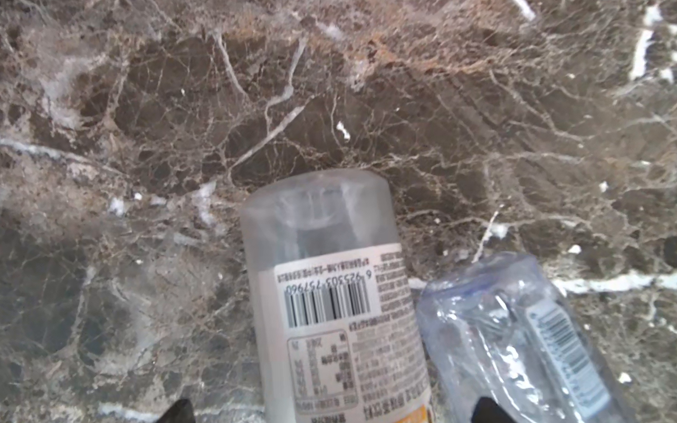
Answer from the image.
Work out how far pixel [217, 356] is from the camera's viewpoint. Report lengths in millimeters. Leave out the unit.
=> 159
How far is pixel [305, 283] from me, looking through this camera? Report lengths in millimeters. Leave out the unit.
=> 106
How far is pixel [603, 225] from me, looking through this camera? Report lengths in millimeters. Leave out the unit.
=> 165
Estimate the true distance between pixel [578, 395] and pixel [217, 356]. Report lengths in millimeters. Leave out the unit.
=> 136
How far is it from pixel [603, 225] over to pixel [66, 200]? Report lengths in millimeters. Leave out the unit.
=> 255
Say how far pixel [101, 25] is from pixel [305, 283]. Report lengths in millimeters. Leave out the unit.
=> 179
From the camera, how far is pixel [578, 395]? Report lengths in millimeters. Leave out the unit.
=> 102
